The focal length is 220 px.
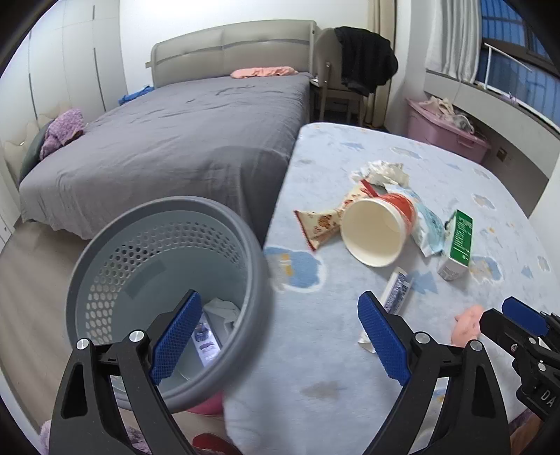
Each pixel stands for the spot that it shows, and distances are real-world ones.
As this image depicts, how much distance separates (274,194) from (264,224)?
0.06m

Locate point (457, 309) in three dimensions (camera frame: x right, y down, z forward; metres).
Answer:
(0.201, 0.085, 0.171)

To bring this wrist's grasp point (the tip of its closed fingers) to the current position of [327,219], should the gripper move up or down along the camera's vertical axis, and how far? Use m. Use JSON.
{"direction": "up", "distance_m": 0.051}

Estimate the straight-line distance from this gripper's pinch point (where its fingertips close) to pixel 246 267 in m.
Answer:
0.08

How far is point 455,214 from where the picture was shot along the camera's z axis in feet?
0.67

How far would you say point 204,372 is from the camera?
4.94 inches

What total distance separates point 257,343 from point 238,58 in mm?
2372

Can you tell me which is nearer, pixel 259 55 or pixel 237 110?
pixel 237 110

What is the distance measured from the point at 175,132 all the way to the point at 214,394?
50.3 centimetres

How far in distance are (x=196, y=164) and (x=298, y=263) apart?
25.9 cm

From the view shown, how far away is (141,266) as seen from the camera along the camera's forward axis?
0.985 feet

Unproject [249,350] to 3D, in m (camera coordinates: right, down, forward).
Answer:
(-0.025, 0.091, 0.151)

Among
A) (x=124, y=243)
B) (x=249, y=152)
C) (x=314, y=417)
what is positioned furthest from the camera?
(x=249, y=152)

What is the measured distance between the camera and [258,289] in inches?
6.99

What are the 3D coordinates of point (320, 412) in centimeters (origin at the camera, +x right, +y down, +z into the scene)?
(3.1, 13.8, 12.2)

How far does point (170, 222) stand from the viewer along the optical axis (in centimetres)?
28.6

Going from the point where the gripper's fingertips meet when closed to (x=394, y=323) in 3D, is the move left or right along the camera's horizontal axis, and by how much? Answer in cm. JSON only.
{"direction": "right", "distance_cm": 5.0}

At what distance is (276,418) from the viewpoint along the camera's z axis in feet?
0.39

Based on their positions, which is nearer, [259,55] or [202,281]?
[202,281]

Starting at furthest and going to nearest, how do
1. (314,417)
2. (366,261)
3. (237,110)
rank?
(237,110) → (366,261) → (314,417)

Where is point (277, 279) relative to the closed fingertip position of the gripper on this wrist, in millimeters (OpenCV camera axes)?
(-2, 10, 78)

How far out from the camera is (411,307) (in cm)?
18.1

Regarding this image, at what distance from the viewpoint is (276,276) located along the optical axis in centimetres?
21.2

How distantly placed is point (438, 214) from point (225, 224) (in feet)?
1.06

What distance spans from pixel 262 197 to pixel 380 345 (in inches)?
12.76

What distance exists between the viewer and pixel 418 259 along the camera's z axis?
222 mm

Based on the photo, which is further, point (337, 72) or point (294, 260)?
point (337, 72)
